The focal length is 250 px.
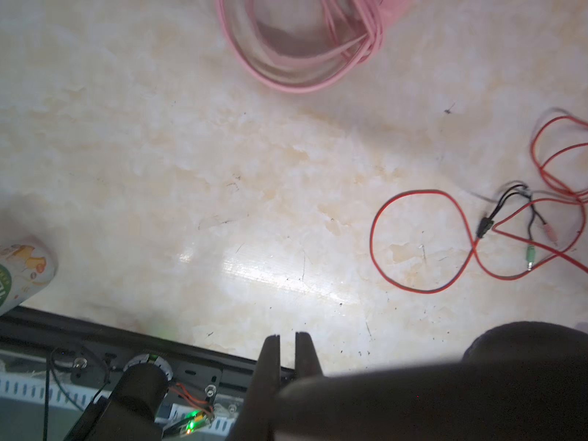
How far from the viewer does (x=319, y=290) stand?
372 mm

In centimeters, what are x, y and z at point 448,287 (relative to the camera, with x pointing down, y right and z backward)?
(9.6, 24.0, -39.9)

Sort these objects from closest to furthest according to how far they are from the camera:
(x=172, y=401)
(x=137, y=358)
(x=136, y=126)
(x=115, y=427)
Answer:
(x=115, y=427) < (x=136, y=126) < (x=137, y=358) < (x=172, y=401)

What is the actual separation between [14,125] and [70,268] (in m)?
0.170

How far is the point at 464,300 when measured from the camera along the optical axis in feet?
1.352

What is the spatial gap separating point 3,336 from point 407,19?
0.651 m

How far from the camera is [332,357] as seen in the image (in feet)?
1.321

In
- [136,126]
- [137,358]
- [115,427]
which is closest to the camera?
[115,427]

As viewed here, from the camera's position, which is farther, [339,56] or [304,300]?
[304,300]

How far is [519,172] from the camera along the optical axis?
1.225ft

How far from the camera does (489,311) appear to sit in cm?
42.4

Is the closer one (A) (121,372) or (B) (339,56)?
(B) (339,56)

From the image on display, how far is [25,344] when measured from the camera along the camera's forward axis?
12.82 inches

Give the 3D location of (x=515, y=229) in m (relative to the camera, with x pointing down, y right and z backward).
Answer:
(0.012, 0.340, -0.394)

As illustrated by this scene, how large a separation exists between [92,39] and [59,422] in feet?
1.582

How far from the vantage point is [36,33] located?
25.2 cm

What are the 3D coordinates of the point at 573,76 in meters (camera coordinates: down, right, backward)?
(-0.189, 0.390, -0.351)

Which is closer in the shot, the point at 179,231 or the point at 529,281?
the point at 179,231

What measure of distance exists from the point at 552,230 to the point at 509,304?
0.127m

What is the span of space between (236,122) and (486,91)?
0.338 meters

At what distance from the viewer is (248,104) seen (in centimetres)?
30.0

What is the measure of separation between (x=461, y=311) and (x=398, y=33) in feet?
1.304

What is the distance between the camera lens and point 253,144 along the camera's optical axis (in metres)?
0.311
